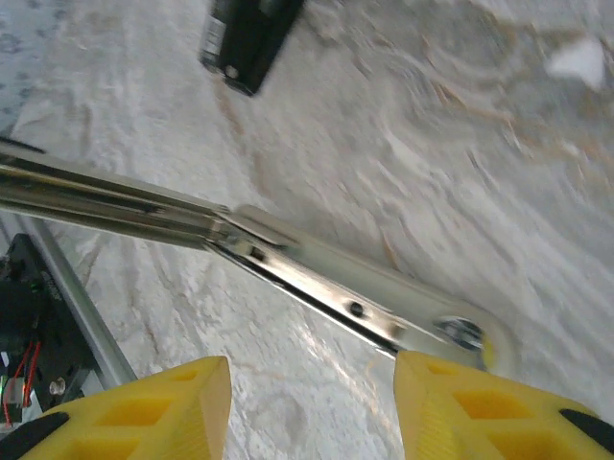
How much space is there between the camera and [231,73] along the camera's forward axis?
0.233 meters

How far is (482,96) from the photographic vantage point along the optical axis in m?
0.173

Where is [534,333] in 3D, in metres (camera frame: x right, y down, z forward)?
(0.090, 0.041, 0.147)

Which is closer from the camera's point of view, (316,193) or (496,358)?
(496,358)

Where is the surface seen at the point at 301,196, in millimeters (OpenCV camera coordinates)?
(-4, -19, 218)

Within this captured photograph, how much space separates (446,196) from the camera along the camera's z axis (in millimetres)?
174

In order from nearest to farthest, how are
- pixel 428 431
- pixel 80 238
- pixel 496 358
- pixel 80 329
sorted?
pixel 428 431
pixel 496 358
pixel 80 329
pixel 80 238

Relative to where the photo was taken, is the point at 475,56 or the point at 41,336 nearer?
the point at 475,56

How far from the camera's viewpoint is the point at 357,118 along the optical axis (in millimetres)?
206

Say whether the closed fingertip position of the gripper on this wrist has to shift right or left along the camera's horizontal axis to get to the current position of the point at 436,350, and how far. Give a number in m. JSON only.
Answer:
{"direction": "right", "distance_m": 0.048}

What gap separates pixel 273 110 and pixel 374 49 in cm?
7.2

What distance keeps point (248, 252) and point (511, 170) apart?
0.125m

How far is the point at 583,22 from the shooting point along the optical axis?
0.156 m

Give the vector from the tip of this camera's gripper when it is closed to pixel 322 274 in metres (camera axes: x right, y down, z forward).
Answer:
(0.006, -0.015, 0.077)

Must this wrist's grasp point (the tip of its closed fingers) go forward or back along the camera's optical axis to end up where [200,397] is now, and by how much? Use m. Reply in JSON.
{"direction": "back", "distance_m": 0.023}

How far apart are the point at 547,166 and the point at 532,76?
42mm

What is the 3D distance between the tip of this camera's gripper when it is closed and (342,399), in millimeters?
105

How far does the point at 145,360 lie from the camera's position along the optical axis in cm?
26.8

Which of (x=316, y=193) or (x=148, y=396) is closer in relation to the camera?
(x=148, y=396)

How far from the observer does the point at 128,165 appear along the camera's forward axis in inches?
12.62

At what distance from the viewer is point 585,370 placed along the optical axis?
0.137 m

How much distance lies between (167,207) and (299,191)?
76 mm

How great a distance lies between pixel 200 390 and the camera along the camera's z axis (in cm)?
7.2

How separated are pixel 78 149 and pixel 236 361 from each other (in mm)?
288

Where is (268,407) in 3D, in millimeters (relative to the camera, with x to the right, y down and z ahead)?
(-22, 99, 207)

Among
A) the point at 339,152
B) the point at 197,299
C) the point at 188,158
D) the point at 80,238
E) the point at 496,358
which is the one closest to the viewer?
the point at 496,358
